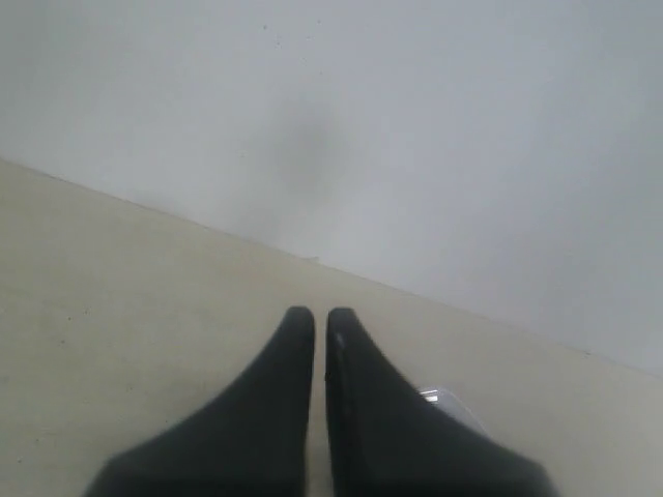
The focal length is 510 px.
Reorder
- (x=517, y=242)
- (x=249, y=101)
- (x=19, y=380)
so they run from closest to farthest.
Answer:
(x=19, y=380) < (x=249, y=101) < (x=517, y=242)

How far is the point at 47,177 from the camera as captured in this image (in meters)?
0.650

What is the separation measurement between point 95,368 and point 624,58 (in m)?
0.750

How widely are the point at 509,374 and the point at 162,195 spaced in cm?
58.3

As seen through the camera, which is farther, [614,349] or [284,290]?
[614,349]

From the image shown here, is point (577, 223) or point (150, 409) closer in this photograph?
point (150, 409)

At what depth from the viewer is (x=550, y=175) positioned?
0.789 meters

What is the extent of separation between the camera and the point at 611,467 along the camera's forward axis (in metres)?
0.695

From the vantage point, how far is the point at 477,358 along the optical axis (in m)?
0.790

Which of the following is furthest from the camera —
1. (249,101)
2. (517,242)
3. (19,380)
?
(517,242)

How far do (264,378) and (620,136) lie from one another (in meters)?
0.839

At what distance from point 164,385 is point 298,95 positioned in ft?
1.254

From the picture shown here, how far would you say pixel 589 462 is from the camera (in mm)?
679

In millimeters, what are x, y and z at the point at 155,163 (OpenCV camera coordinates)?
(-225, -81, 664)

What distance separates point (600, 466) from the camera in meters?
0.683

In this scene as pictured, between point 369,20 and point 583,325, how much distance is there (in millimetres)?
720

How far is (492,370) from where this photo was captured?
78.0 cm

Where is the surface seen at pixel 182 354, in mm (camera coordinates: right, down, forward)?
(-141, 124, 491)

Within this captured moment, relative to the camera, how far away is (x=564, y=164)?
783 millimetres

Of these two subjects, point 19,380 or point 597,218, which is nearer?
point 19,380

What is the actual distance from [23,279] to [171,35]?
0.306 metres

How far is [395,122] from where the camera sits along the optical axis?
69.6 centimetres

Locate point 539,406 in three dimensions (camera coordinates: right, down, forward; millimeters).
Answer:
(305, 264, 750)
